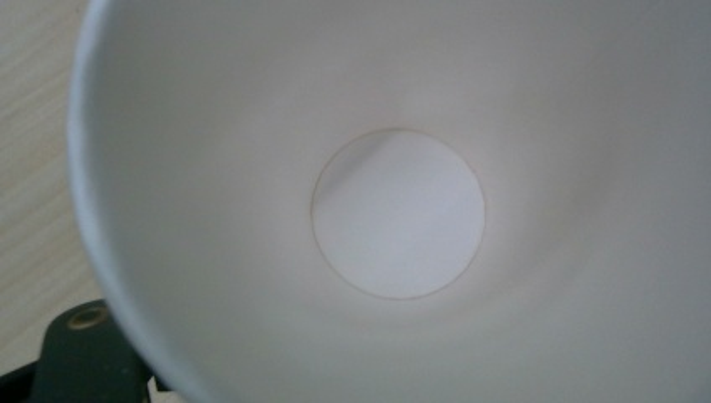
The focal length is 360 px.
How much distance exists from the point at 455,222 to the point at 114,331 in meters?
0.092

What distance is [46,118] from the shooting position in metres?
0.149

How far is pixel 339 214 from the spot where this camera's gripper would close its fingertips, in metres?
0.016

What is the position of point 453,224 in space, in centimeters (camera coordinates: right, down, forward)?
(3.2, 0.7, 11.5)

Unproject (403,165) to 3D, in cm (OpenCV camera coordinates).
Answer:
(1.6, -1.2, 12.0)

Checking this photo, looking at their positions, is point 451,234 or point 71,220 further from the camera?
point 71,220

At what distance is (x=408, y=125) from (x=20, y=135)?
15.7 centimetres

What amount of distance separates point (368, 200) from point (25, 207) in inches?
5.32

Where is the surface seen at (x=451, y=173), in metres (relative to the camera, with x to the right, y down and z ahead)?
(0.032, -0.009, 0.120)

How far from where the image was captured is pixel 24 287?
13.4 centimetres

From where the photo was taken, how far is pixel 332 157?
0.390 ft

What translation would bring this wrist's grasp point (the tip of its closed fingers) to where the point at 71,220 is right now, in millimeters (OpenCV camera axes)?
(-120, 1, 27)

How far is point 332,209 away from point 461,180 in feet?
0.142

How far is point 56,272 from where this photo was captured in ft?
0.442

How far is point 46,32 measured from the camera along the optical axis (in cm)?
15.9

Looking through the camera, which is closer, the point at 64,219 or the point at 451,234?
the point at 451,234

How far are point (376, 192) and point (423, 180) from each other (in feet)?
0.052

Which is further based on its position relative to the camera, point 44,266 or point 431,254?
point 44,266

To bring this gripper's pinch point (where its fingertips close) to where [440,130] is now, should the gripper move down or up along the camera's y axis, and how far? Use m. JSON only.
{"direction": "up", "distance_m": 0.030}

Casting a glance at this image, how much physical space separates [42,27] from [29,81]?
0.026m

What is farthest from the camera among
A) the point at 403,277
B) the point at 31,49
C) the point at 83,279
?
the point at 31,49

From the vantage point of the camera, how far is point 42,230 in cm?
13.9

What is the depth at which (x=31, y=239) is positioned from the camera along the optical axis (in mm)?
138

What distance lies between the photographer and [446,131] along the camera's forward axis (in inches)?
4.70

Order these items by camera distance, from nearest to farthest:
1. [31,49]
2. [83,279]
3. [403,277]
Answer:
[403,277], [83,279], [31,49]

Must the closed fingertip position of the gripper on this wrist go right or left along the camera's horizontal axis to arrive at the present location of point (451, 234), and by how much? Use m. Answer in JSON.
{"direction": "right", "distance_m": 0.020}

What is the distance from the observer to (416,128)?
0.122 m
